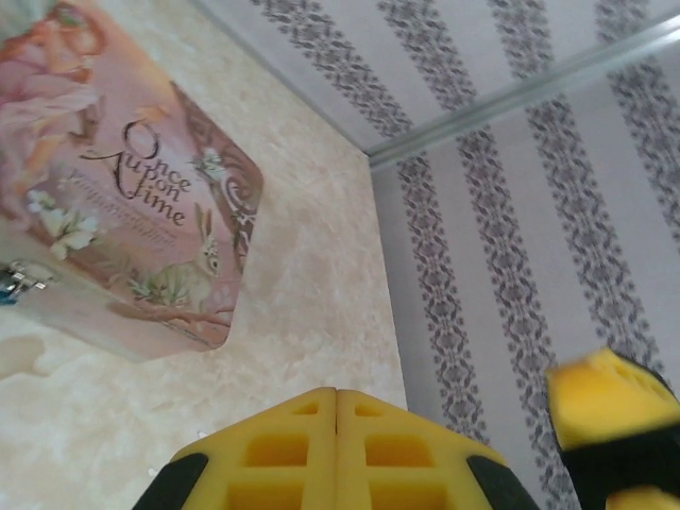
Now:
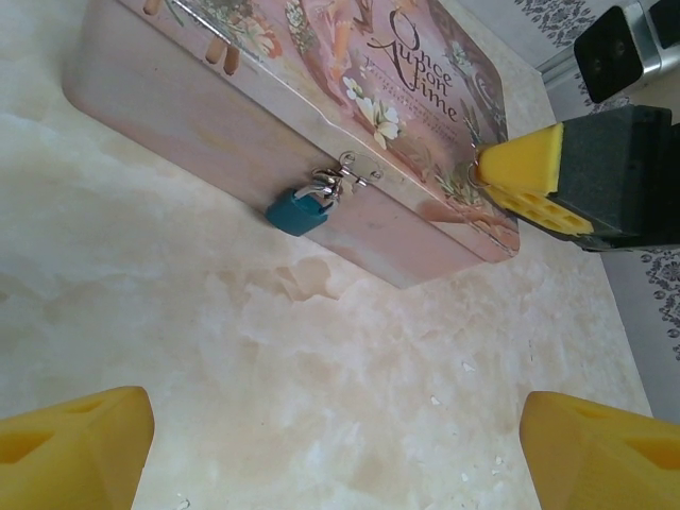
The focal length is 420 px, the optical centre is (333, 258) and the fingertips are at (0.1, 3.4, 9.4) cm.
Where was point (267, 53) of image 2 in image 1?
out of view
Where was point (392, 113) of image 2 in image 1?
[90, 222]
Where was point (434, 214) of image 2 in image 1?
[125, 312]
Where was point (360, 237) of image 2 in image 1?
[73, 320]
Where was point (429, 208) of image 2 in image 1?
[118, 308]
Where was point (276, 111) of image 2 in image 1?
out of view
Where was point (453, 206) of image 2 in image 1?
[143, 308]
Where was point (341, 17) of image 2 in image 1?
[49, 132]
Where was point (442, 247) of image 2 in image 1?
[151, 336]
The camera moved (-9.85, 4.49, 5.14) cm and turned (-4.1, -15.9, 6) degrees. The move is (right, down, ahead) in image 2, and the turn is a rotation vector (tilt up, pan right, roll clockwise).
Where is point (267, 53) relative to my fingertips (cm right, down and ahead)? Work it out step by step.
Match in image 1: out of view, so can't triangulate
Depth ≈ 15.9 cm
Right of the camera = (x - centre x) × depth / focal length = (267 - 333) × 15.9 / 420 = -2.5 cm
Down from the camera = (y - centre y) × depth / focal length = (53 - 258) × 15.9 / 420 = -7.8 cm
Offset = (right, down, depth) - fingertips = (-2.5, -7.8, 15.9) - (0.1, 3.4, 9.4) = (-2.6, -11.2, 6.5) cm
Between the fingers? no
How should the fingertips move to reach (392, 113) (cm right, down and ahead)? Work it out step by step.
Match in image 1: (90, 222)
Lens distortion: small
Corrected for the turn = (90, 222) rotated by (4.1, 15.9, -6) degrees = (222, 214)
Disparity in x = 222 - 392 = -170 px
Pixels from centre = 222 - 333 = -111 px
Depth = (focal length × move right - pixels from centre × move ahead) / disparity = (420 × (-9.85) - (-111) × 5.14) / (-170) = (-4137 - (-570.54)) / (-170) = -3566.46 / (-170) = 21.0 cm
Right of the camera = (x - centre x) × depth / focal length = (392 - 333) × 21.0 / 420 = 3.0 cm
Down from the camera = (y - centre y) × depth / focal length = (113 - 258) × 21.0 / 420 = -7.2 cm
Offset = (right, down, depth) - fingertips = (3.0, -7.2, 21.0) - (0.1, 3.4, 9.4) = (2.9, -10.6, 11.6) cm
Between the fingers? no
